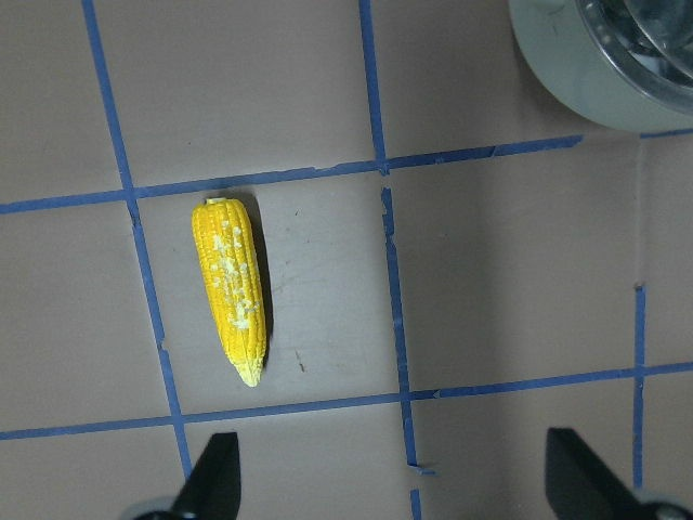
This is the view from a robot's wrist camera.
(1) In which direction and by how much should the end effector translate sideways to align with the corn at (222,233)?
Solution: About 4.9in left.
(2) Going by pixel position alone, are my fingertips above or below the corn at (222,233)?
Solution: The fingertips appear below the corn at (222,233) in the photo.
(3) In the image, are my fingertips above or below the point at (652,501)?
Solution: The fingertips appear above the point at (652,501) in the image.
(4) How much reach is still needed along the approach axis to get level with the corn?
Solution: Looks like 10.9in.
